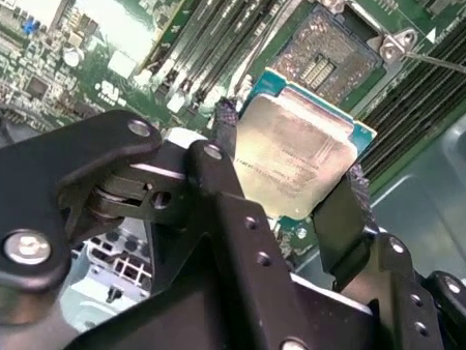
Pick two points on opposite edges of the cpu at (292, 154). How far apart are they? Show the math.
Actual size ≈ 4.2 cm
Endpoints: (237, 120), (336, 182)
Size in pixels = √((336 − 237)² + (182 − 120)²) = 117 px
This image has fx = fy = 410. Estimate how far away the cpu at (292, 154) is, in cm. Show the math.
Depth = focal length × actual size / size in pixels = 410 × 4.2 / 117 = 14.7 cm
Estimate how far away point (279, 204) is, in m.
0.155
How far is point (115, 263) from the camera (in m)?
0.319
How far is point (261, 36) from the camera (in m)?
0.232
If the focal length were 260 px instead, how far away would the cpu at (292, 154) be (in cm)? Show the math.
Depth = focal length × actual size / size in pixels = 260 × 4.2 / 117 = 9.3 cm
